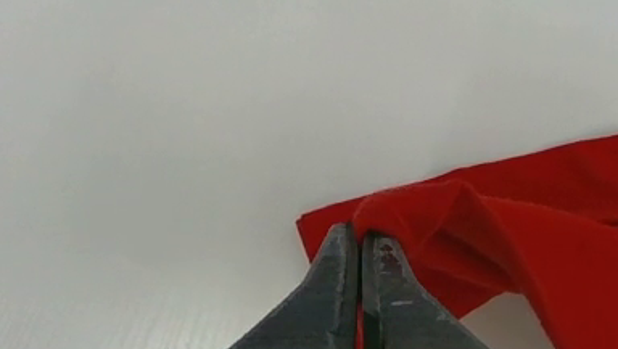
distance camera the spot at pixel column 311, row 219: 39.7 centimetres
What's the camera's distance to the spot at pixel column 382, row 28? 43.9 centimetres
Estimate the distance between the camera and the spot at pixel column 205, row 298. 38.6 centimetres
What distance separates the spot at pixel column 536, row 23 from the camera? 44.3 centimetres
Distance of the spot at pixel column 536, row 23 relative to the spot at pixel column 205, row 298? 27.0 centimetres
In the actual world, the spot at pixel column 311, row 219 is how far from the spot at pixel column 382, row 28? 13.4 centimetres
